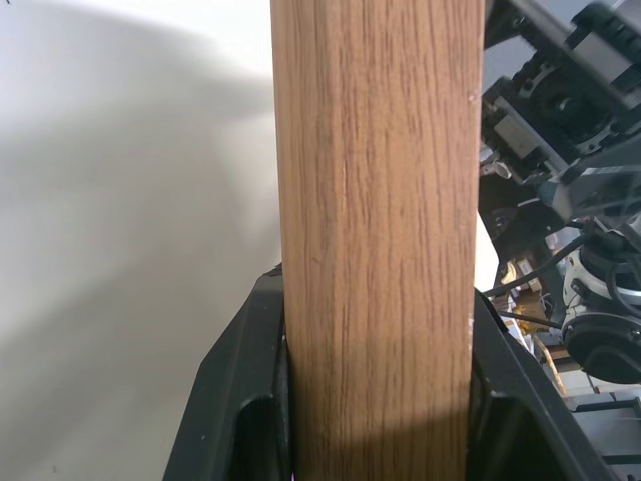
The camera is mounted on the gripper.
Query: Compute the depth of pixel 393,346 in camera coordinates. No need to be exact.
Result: 6 centimetres
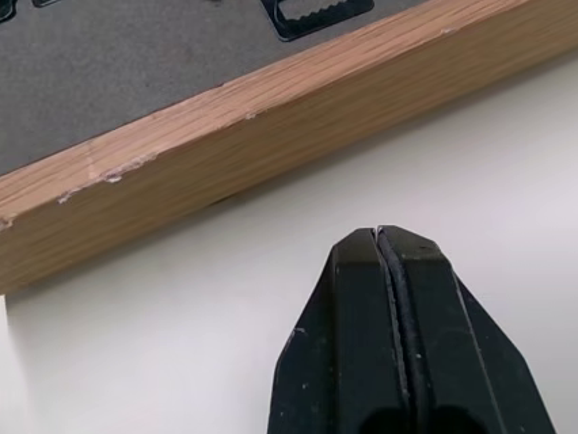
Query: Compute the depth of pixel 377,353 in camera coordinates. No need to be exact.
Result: 6 centimetres
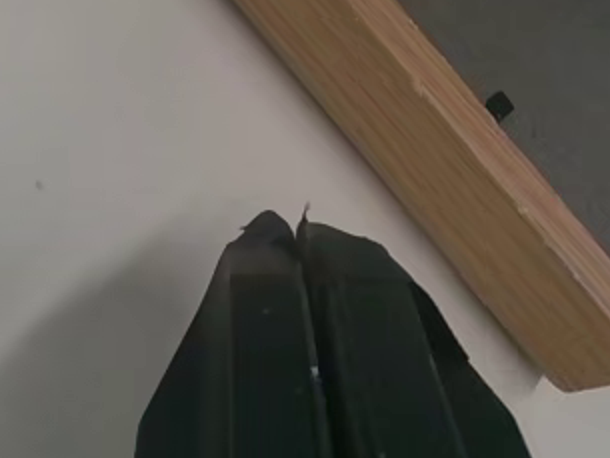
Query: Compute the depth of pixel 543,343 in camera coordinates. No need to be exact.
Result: 14 centimetres
